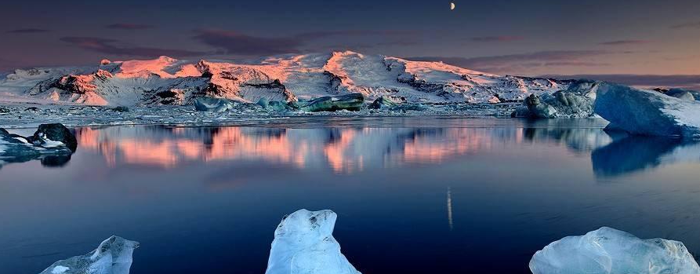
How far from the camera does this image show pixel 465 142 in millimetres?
13855

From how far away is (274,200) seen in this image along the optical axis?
585 cm

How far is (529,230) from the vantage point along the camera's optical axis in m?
4.47

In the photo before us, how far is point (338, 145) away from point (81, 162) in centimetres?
609

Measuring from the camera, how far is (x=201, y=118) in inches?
1175

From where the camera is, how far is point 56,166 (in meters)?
8.96

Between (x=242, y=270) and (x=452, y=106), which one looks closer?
(x=242, y=270)

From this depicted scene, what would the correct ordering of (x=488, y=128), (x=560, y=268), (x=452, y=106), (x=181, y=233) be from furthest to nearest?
(x=452, y=106)
(x=488, y=128)
(x=181, y=233)
(x=560, y=268)

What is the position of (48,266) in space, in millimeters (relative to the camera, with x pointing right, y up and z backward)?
(-2225, -956, -3485)

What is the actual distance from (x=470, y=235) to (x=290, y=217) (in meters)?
1.63

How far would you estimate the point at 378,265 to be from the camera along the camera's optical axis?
3566mm

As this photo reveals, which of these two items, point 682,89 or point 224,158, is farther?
point 682,89

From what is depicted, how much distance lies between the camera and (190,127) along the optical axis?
848 inches

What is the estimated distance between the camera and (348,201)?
18.8ft

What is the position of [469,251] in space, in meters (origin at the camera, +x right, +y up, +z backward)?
(0.96, -0.92, -3.82)

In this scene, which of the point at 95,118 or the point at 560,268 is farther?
the point at 95,118

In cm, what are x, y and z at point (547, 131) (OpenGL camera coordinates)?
(801, 22, -1938)

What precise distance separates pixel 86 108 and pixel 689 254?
59078 mm

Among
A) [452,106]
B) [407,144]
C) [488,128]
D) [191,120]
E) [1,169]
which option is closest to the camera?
[1,169]

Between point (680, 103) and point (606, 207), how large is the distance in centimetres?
1357

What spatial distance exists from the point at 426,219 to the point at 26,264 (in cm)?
348

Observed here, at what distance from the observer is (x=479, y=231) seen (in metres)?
4.38

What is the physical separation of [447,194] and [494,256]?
2457 mm
